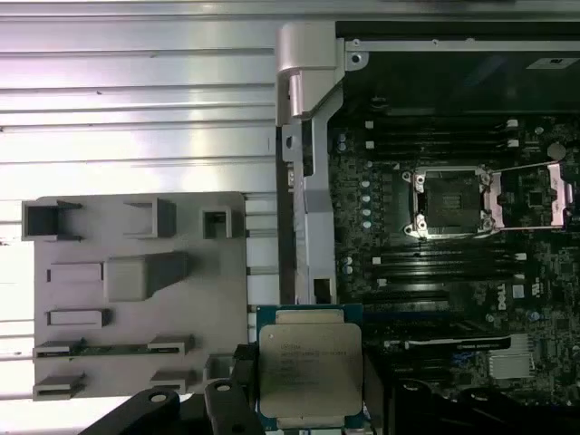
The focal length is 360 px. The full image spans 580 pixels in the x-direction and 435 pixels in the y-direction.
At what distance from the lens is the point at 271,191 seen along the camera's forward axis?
1.248 ft

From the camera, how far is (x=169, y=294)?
368 mm

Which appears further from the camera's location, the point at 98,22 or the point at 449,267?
the point at 98,22

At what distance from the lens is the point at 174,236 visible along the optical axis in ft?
1.22

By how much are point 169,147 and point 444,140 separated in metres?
0.28

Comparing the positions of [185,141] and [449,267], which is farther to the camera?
[185,141]

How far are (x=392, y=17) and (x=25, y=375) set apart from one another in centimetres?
54.9

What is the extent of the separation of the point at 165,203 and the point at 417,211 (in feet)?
0.83

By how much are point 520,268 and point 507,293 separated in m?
0.03

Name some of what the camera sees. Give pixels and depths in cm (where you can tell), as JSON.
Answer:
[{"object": "tray", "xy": [209, 299], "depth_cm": 37.0}, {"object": "socket", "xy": [451, 200]}, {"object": "cpu", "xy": [309, 366], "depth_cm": 14.0}]

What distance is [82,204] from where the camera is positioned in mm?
370

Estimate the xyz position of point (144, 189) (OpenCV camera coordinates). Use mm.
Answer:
(-154, -34, 377)

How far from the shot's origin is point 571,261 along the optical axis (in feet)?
1.17

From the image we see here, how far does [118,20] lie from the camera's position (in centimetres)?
38.4

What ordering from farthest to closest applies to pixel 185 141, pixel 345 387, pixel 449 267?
pixel 185 141 → pixel 449 267 → pixel 345 387

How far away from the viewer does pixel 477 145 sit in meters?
0.36

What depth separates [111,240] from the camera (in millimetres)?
369

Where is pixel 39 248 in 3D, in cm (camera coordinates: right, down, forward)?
(-26.2, 2.8, 37.1)
